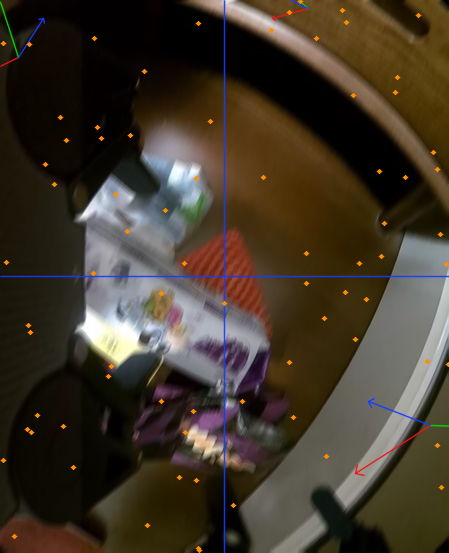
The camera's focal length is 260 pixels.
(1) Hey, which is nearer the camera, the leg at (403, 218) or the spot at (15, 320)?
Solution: The spot at (15, 320)
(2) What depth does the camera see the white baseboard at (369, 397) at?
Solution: 22.3 cm
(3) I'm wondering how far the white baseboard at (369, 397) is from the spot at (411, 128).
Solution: 27.2 cm
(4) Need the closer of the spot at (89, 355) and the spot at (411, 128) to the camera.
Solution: The spot at (89, 355)
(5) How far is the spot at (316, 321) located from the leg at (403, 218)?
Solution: 17.2 cm
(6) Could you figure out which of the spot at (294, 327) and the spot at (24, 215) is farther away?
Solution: The spot at (294, 327)
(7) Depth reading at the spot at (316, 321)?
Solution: 26.0 cm
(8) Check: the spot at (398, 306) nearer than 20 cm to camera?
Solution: No
